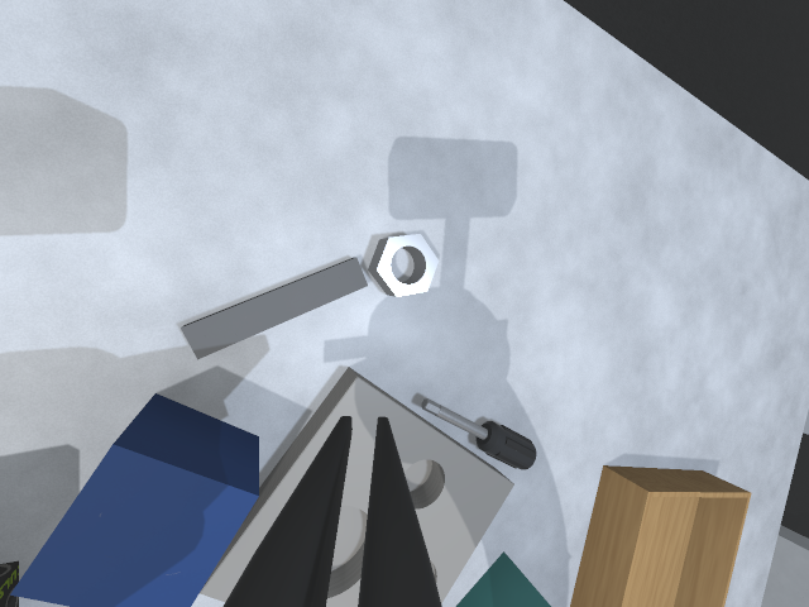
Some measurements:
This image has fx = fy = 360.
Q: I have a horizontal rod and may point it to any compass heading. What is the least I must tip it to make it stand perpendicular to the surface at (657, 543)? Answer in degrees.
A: 90
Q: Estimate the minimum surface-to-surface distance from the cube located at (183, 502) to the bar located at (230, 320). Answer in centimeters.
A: 2.5
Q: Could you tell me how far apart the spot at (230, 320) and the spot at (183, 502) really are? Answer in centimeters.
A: 7.6
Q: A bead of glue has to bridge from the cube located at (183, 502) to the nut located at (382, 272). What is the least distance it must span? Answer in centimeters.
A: 10.2
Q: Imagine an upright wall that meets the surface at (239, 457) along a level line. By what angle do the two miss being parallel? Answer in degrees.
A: 0
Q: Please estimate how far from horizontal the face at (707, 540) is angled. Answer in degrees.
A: 90
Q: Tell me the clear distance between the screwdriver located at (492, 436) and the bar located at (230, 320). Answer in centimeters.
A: 7.6
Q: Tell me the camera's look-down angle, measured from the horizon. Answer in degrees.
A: 68
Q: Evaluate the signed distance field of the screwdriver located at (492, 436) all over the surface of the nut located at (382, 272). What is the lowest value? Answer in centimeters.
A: 6.4
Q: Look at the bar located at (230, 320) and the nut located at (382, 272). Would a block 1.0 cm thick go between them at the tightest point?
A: no
